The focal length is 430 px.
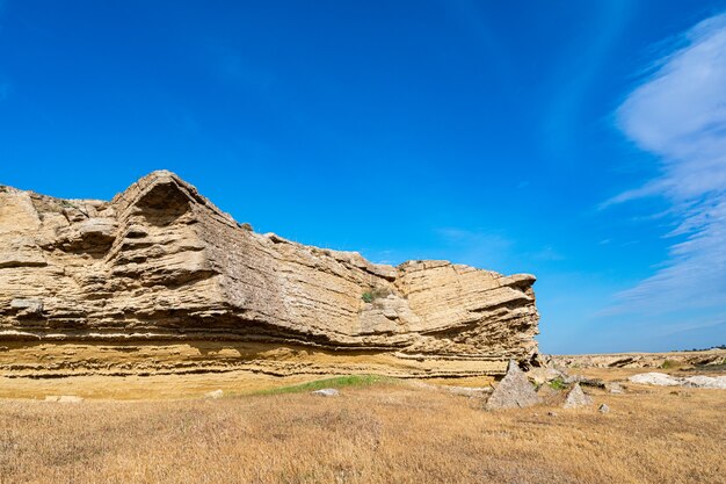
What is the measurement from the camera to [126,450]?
8539 mm

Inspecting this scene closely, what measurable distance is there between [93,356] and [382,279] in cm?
1969

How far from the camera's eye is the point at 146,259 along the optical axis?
62.0 ft

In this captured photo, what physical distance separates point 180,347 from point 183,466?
12.3m

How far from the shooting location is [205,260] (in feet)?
62.4

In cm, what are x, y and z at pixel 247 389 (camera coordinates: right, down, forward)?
(-550, 702, 2039)

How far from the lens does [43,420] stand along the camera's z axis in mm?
11422

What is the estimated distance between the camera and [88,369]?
17.3m

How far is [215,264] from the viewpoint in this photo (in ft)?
63.5

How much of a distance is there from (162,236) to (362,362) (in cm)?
1413

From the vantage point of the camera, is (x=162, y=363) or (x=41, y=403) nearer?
(x=41, y=403)

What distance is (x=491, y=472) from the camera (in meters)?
7.58

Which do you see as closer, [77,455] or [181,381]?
[77,455]

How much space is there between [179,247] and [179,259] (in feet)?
1.89

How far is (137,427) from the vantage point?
36.6 ft

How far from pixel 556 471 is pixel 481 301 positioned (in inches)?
902

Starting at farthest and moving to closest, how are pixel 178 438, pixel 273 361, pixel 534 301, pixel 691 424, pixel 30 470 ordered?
pixel 534 301 → pixel 273 361 → pixel 691 424 → pixel 178 438 → pixel 30 470

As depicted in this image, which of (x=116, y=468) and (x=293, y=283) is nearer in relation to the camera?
(x=116, y=468)

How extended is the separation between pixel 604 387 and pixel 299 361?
19763mm

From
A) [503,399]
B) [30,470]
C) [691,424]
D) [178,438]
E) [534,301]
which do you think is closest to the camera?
[30,470]

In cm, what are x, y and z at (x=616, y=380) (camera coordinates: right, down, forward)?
(2317, 1262, 3912)

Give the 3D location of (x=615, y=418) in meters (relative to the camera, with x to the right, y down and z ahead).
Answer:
(8.75, 6.12, 14.84)

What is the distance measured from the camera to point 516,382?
18.9m
